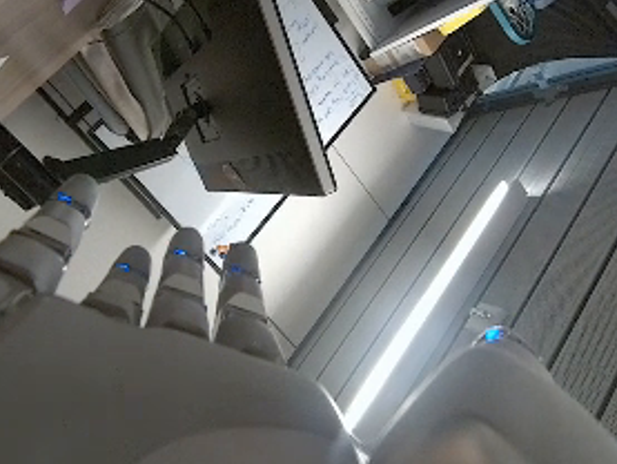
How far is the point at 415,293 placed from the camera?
2.294 m

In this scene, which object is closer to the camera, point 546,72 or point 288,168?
point 288,168

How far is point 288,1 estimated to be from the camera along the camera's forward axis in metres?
2.219

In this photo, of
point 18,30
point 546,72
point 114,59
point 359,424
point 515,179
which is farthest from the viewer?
point 546,72

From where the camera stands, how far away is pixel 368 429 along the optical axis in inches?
74.36

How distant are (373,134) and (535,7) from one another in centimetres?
93.5

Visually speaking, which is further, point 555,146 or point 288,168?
point 555,146

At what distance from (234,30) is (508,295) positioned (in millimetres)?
1561

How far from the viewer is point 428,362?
1981 millimetres

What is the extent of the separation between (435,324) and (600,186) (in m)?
0.826

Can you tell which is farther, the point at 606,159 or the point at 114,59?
the point at 606,159

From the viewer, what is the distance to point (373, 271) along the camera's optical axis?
2.613 m

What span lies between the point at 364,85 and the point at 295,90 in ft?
5.872

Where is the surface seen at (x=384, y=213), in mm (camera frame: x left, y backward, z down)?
(-410, -2776, -103)

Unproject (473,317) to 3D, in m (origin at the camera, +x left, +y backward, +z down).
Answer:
(-0.633, -1.989, 0.304)

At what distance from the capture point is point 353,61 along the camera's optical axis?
2.377m

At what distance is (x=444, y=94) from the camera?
2.520 metres

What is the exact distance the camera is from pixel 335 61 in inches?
92.35

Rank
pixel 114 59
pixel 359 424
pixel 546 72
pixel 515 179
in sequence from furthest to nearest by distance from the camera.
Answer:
pixel 546 72, pixel 515 179, pixel 359 424, pixel 114 59

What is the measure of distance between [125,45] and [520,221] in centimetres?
171.1

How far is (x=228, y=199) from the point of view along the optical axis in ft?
7.030

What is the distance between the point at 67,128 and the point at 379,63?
5.159 ft

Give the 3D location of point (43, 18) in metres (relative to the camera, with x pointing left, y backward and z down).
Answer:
(0.412, -0.724, -0.305)
